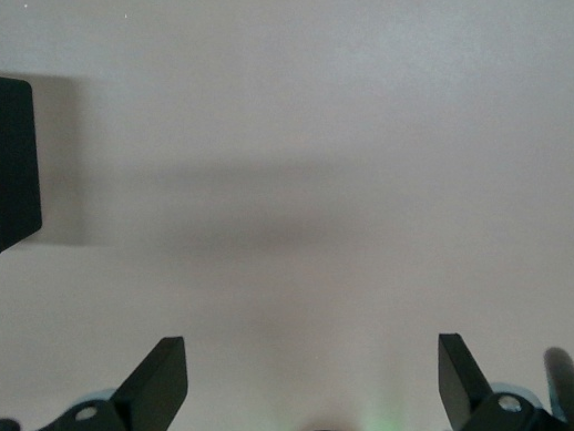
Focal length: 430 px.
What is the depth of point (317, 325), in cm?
67.6
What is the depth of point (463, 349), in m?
0.13
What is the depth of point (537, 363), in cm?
68.0
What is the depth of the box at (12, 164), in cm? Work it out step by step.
True size ≈ 22.1 cm
Edge pixels: (12, 79), (12, 245)
Size in pixels = 245 - 79 = 166 px
Distance from the camera = focal length * true size / size in pixels = 430 * 22.1 / 166 = 57.2 cm
